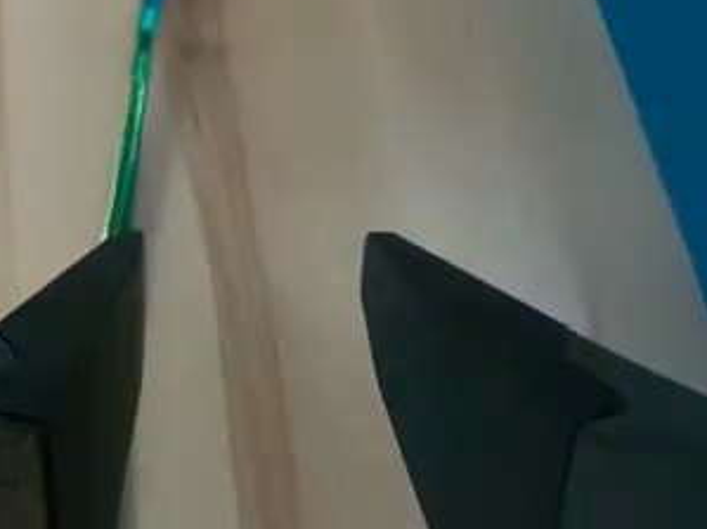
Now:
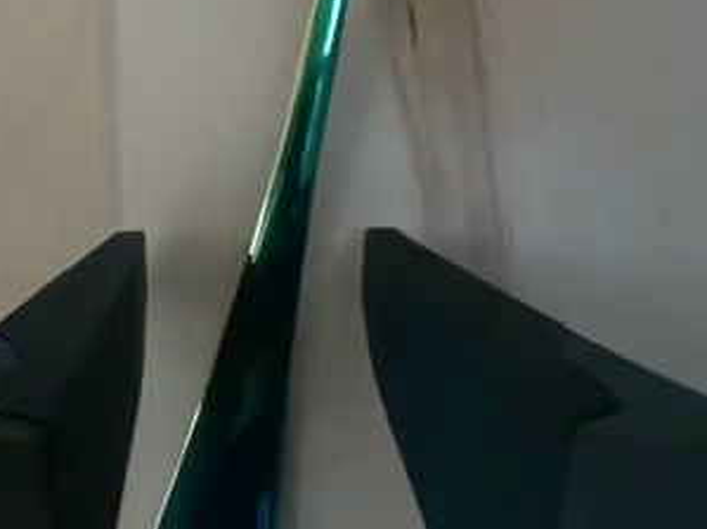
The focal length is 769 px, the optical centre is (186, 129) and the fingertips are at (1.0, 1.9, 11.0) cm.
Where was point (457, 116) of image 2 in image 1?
[228, 187]
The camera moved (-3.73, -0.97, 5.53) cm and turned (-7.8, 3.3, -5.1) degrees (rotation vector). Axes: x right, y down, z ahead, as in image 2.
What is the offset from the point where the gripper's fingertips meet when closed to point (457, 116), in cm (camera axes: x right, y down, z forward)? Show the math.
In image 1: (228, 187)
Lens distortion: small
Without the rotation = (228, 187) rotated by (7.8, -3.3, 5.1) degrees = (183, 84)
Parallax in x = 183 - 457 = -274 px
Pixels from centre = 183 - 186 = -3 px
Depth = (focal length · move right - pixels from centre · move ahead) / parallax = (769 · (-3.73) - (-3) · 5.53) / (-274) = (-2868.37 - (-16.59)) / (-274) = -2851.78 / (-274) = 10.4 cm
Right of the camera = (x - centre x) · depth / focal length = (457 - 186) · 10.4 / 769 = 3.7 cm
Down from the camera = (y - centre y) · depth / focal length = (116 - 129) · 10.4 / 769 = -0.2 cm
Offset = (right, down, depth) - fingertips = (3.7, -0.2, 10.4) - (1.0, 1.9, 11.0) = (2.7, -2.1, -0.6) cm
Between the fingers? no
